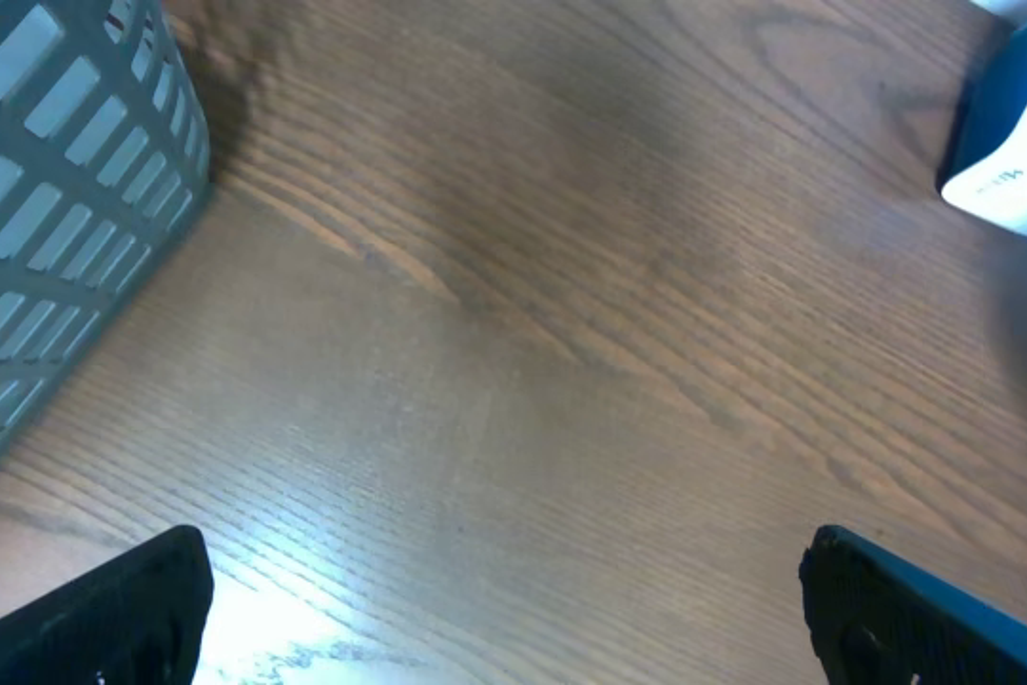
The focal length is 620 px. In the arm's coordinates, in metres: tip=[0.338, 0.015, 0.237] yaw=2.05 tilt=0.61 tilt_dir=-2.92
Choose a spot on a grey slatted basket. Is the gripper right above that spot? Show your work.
Grey slatted basket: at (50, 130)
Where the gripper would land: (418, 466)
Gap right in the image: about -0.113 m
Gap up in the image: about 0.103 m
Image right, in the arm's axes = (cos(yaw), sin(yaw)) = (cos(2.05), sin(2.05)) = (-0.461, 0.887)
Image up, in the arm's axes = (-sin(yaw), cos(yaw)) = (-0.887, -0.461)
Move = gap right * image right + gap up * image up = -0.113 * (-0.461, 0.887) + 0.103 * (-0.887, -0.461) = (-0.039, -0.148) m
Goal = tip + move = (0.338, 0.015) + (-0.039, -0.148) = (0.299, -0.133) m
Length of the move = sqrt((-0.039)^2 + (-0.148)^2) = 0.153 m
Lined up (within 0.02 m)? 0.153 >= 0.02, so no
